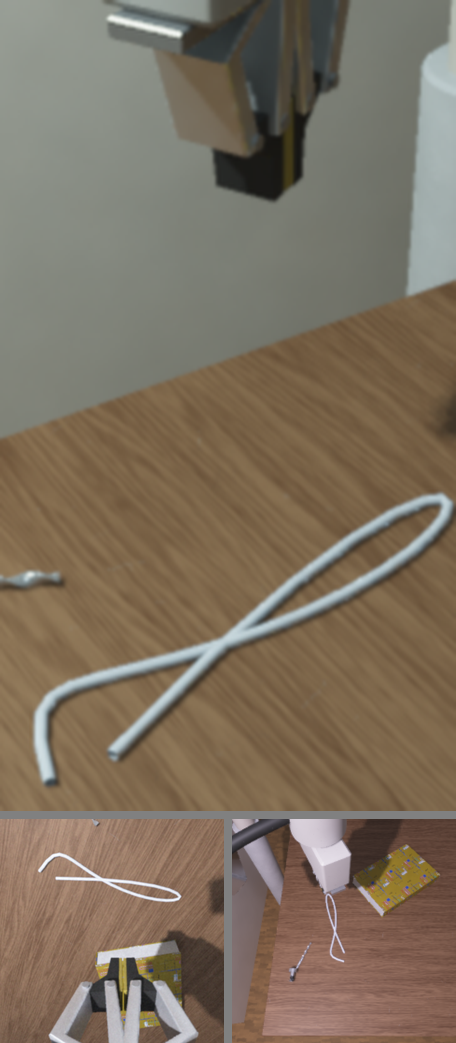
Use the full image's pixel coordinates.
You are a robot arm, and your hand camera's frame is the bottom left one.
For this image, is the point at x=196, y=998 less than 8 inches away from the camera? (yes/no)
No.
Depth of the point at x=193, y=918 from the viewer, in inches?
Depth: 13.3 inches.
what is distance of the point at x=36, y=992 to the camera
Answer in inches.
Somewhere near 17.4 inches.
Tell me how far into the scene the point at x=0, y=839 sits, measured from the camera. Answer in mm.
The camera is 271 millimetres from the point at x=0, y=839.
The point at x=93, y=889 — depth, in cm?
30.9 centimetres or so.
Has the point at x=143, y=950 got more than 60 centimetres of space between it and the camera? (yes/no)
No.
